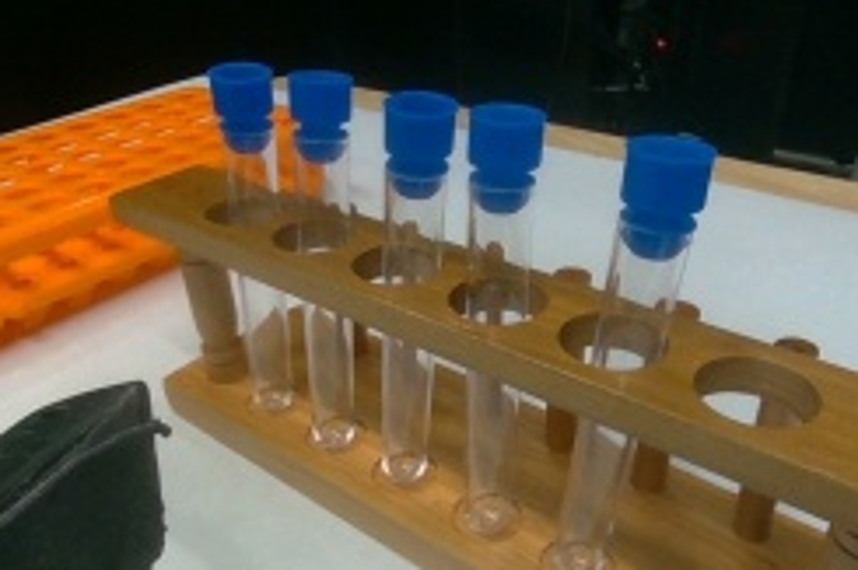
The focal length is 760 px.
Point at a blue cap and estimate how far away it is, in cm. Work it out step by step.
Location: (670, 162)
Edges: (655, 255), (674, 138)
Size in pixels = sqrt((674 - 655)^2 + (255 - 138)^2) = 119 px
True size ≈ 2.1 cm
Depth = focal length * true size / size in pixels = 760 * 2.1 / 119 = 13.4 cm
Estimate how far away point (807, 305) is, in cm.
32.9
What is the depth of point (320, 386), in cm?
23.3
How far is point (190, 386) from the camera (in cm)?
27.2
